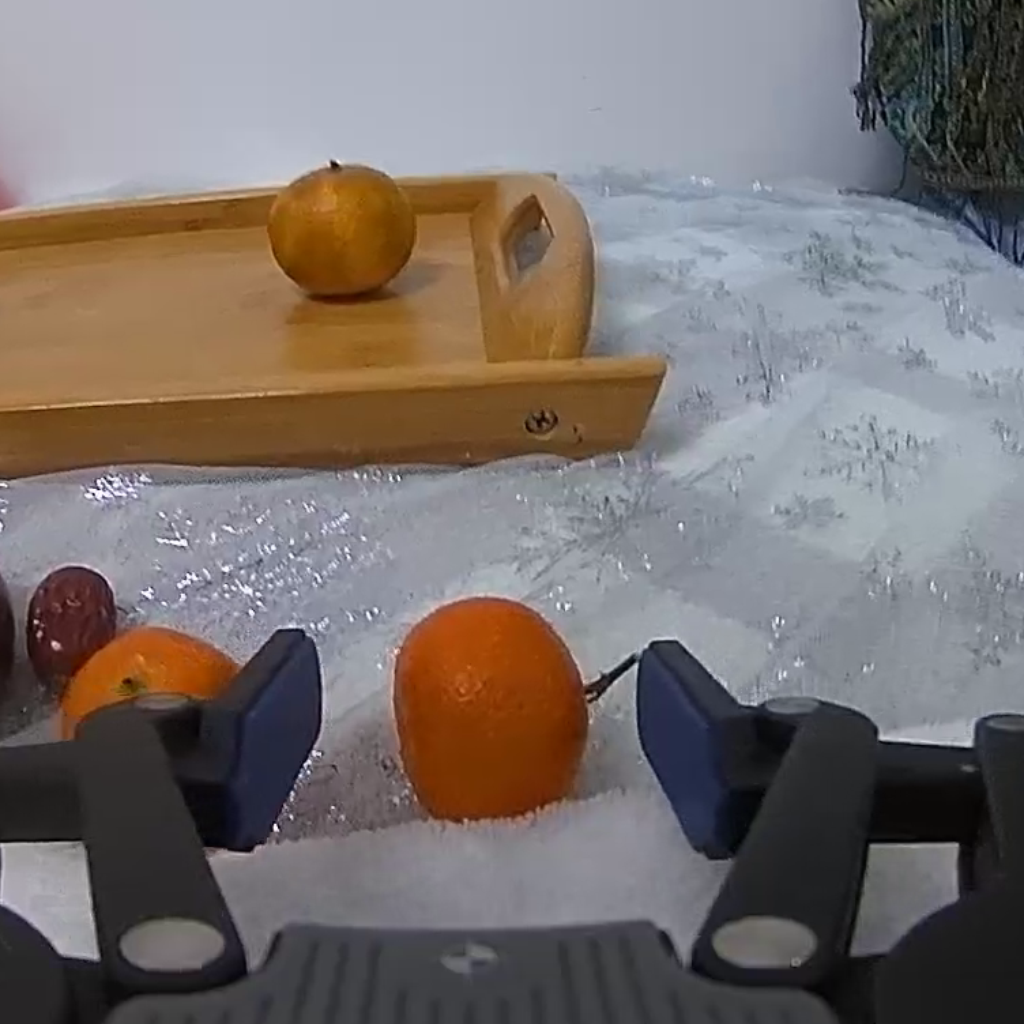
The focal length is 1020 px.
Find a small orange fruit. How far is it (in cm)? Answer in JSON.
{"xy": [488, 686], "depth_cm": 15.1}
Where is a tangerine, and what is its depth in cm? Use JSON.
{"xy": [147, 657], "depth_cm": 16.9}
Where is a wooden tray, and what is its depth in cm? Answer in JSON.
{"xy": [140, 331], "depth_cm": 35.8}
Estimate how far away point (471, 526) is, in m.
0.244
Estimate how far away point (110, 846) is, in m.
0.069
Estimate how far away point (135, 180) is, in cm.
78.1
